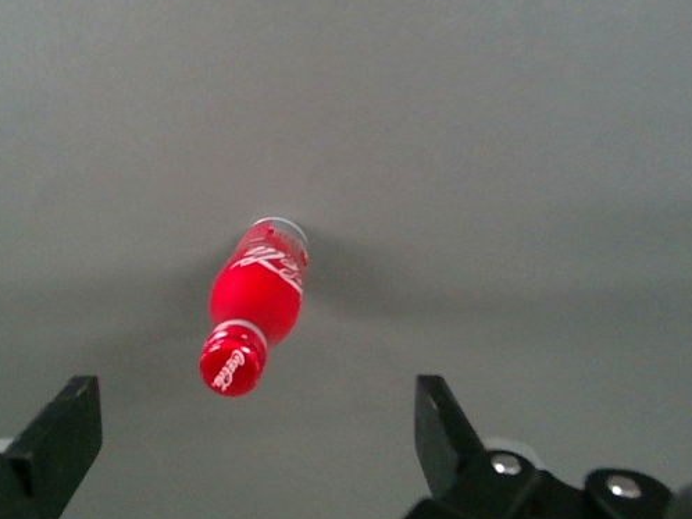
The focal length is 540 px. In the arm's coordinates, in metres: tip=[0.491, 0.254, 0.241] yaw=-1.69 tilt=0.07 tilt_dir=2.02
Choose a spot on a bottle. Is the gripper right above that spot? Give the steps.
Bottle: at (259, 287)
Where the gripper would land: (294, 216)
Offset right in the image ≈ -0.013 m
Offset up in the image ≈ -0.013 m
Image right, in the arm's axes = (cos(yaw), sin(yaw)) = (cos(-1.69), sin(-1.69)) = (-0.119, -0.993)
Image up, in the arm's axes = (-sin(yaw), cos(yaw)) = (0.993, -0.119)
Move = offset right · image right + offset up · image up = -0.013 · (-0.119, -0.993) + (-0.013) · (0.993, -0.119) = (-0.011, 0.014) m
Target = tip + move = (0.491, 0.254) + (-0.011, 0.014) = (0.480, 0.268) m
Distance to move = √((-0.011)² + 0.014²) = 0.018 m
Lined up (within 0.02 m)? 0.018 < 0.02, so yes
